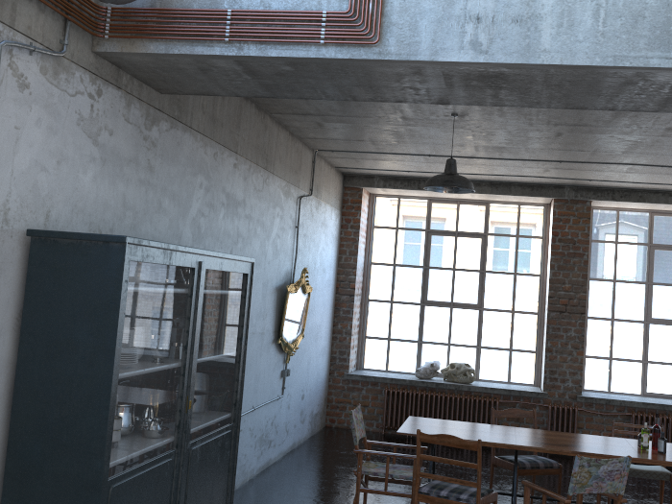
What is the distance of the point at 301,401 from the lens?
11.5m

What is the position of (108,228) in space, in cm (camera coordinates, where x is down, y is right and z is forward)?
(-15, -148, 556)

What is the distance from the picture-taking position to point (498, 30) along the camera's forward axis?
184 inches

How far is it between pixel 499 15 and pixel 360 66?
86 cm

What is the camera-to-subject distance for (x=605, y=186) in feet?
40.7

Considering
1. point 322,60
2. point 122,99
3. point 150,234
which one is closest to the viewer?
point 322,60

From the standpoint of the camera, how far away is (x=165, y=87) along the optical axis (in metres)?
6.00

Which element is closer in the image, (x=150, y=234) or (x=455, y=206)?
(x=150, y=234)

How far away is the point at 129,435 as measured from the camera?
478cm

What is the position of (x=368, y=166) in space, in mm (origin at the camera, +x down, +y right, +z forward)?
(-1239, 466, 12281)

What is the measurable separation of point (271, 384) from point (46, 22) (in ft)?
19.6

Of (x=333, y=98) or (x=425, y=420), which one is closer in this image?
(x=333, y=98)

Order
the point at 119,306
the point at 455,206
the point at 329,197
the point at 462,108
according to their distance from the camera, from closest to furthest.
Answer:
the point at 119,306, the point at 462,108, the point at 329,197, the point at 455,206

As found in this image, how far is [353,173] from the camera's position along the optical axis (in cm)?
1311

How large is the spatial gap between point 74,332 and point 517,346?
9980 millimetres

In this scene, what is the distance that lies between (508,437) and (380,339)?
6.17 m

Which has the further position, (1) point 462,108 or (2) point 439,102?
(1) point 462,108

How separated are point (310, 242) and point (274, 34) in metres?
6.50

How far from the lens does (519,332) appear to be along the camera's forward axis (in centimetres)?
1347

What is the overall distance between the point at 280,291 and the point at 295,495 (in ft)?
7.79

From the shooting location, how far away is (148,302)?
16.0ft

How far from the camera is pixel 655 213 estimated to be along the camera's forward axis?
13.1 m

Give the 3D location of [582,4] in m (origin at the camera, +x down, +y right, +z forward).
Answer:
(-1.36, 1.36, 4.60)
